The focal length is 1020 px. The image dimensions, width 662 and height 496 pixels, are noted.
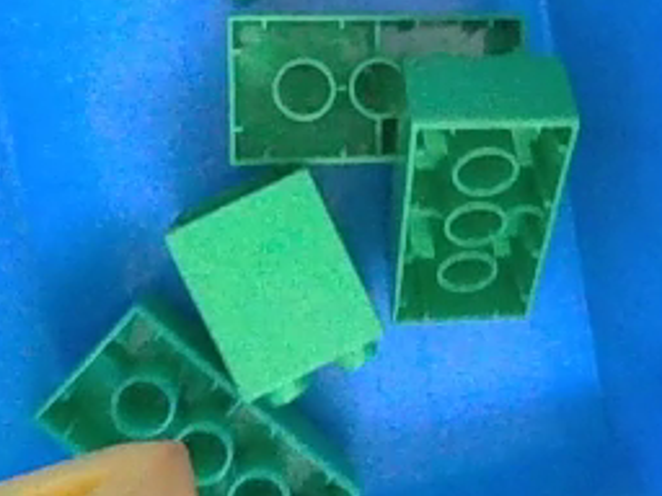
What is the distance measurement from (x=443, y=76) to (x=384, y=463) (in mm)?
102

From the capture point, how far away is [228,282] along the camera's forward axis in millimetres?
211

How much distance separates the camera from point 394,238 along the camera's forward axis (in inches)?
8.62

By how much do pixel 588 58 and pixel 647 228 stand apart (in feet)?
0.131

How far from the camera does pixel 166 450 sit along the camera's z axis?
9.3 centimetres

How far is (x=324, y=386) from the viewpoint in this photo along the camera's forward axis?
0.813ft

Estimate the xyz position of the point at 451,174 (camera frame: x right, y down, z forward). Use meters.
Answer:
(0.024, -0.015, 0.198)

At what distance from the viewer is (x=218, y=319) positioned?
21.2cm

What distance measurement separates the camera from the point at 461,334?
0.247 meters

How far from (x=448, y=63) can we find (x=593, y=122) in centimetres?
3.8

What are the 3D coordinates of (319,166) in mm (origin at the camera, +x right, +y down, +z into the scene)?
(-2, -19, 235)

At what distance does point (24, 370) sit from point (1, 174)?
43mm

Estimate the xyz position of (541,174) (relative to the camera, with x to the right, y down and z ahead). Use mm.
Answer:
(42, -15, 200)

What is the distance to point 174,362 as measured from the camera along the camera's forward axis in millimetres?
228

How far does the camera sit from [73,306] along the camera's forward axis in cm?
24.1

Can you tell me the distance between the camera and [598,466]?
25.5 cm

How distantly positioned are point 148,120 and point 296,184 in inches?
1.84
